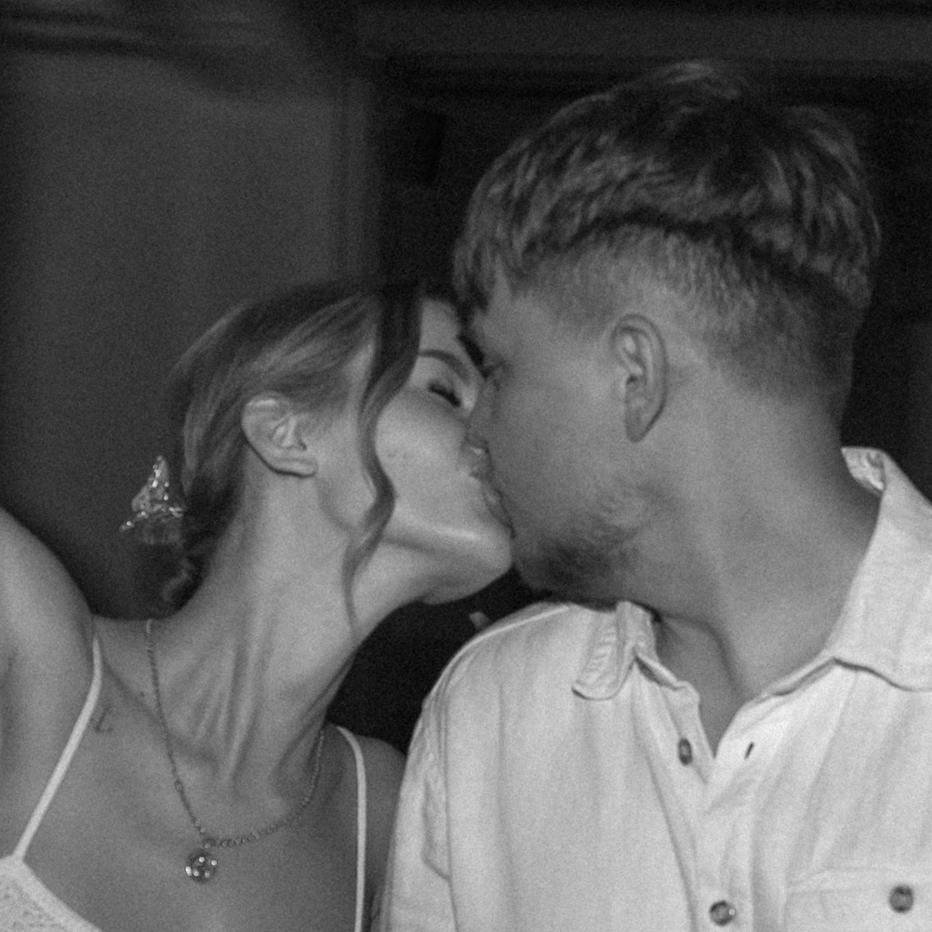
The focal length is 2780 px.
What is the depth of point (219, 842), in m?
1.542
